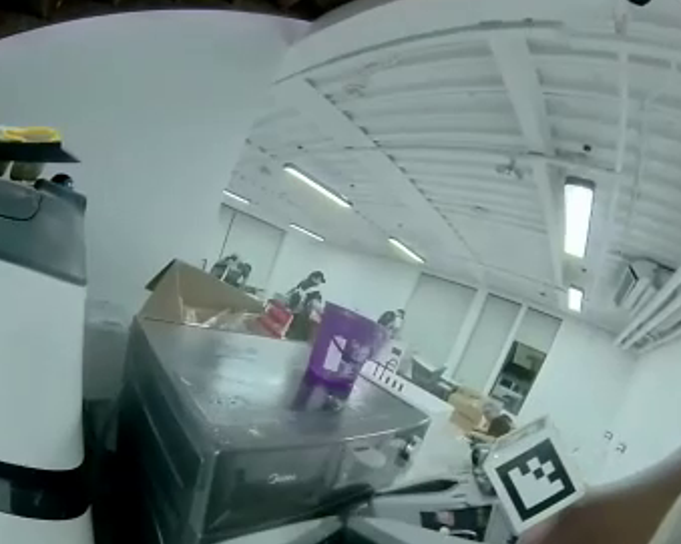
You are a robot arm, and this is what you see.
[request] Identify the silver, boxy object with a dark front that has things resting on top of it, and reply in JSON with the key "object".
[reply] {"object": "microwave"}
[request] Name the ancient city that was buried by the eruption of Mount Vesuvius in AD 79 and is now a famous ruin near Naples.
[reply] The city was Pompeii.
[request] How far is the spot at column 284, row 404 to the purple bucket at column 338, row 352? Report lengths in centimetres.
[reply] 25.1 centimetres
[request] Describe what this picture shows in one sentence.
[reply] A tilted wide-angle view of a white-walled workspace shows a purple container and an open cardboard box on a silver appliance, with a black-and-white square marker nearby and ceiling lights overhead.
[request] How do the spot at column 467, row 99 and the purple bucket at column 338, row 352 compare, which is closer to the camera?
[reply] the purple bucket at column 338, row 352
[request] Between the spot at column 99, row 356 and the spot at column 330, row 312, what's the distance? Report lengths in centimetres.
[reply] 90.8 centimetres
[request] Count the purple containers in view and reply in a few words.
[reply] One purple container
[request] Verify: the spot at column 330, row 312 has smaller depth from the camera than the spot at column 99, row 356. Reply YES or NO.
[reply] YES
